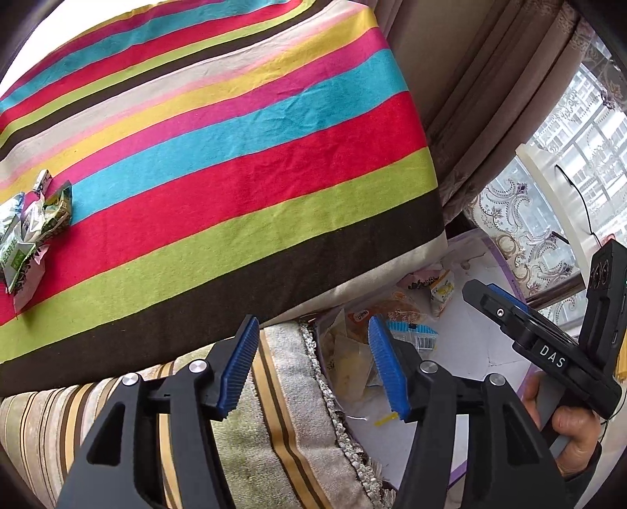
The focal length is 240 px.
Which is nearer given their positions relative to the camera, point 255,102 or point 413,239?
point 413,239

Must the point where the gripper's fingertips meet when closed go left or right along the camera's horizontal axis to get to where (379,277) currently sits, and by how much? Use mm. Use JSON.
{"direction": "right", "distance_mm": 56}

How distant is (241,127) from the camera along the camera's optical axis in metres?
0.228

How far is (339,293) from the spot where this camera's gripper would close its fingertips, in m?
0.059

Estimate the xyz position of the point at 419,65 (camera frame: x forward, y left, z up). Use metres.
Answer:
(0.440, -0.280, 0.520)

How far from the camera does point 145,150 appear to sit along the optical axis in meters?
0.196

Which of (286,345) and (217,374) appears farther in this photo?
(286,345)

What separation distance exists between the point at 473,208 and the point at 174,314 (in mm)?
1203

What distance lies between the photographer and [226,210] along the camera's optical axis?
19.1cm

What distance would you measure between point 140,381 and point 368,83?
1.035ft

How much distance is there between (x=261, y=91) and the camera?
0.241 m

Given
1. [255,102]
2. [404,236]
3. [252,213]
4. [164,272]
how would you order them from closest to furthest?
[164,272] → [252,213] → [404,236] → [255,102]

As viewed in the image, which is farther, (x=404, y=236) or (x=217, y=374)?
(x=404, y=236)

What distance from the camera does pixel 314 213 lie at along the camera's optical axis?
0.208 meters

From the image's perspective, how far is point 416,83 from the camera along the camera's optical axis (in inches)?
20.04

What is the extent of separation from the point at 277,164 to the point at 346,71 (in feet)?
0.499

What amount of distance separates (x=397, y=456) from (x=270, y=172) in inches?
15.04

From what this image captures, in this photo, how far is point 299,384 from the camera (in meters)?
0.136

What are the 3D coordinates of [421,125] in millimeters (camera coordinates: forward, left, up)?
(212, -115, 145)

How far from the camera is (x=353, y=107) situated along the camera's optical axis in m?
0.229

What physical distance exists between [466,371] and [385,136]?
0.384m

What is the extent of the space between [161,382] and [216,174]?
0.186 meters

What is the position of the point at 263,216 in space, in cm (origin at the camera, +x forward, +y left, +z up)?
(19.6, 4.3, 3.6)

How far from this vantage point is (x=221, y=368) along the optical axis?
7.7 cm

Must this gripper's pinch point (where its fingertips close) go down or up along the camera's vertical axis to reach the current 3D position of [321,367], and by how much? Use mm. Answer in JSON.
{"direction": "down", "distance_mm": 47}

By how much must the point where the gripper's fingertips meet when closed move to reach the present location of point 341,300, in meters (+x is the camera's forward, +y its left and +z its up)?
(0.059, -0.022, 0.003)

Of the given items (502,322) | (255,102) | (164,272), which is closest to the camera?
(502,322)
